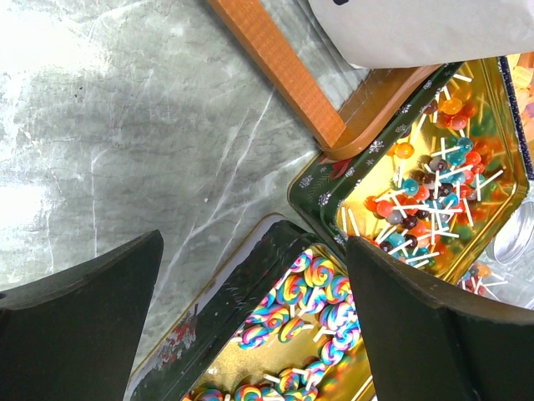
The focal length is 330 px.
In 3D, how far are the fingertips from the rainbow lollipop @ column 319, row 273, in centimetres? A rough figure will do. Tell me briefly.
Answer: About 13cm from the rainbow lollipop @ column 319, row 273.
